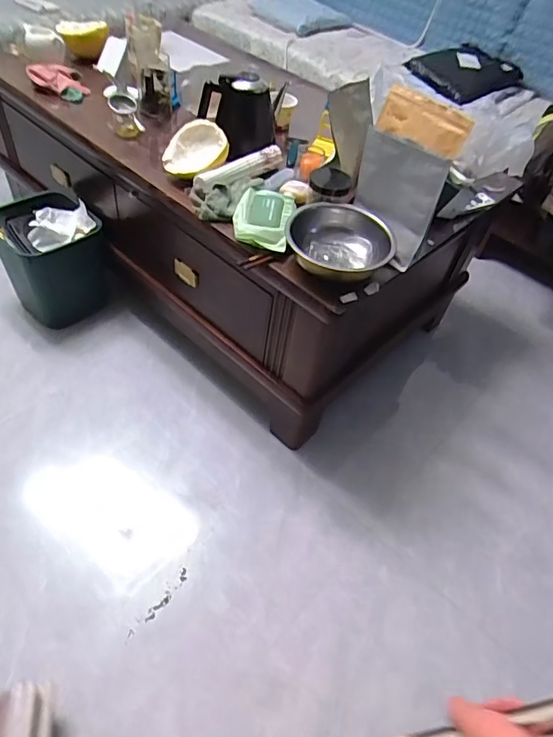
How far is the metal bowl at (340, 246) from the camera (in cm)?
89.5
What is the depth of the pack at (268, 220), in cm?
95.0
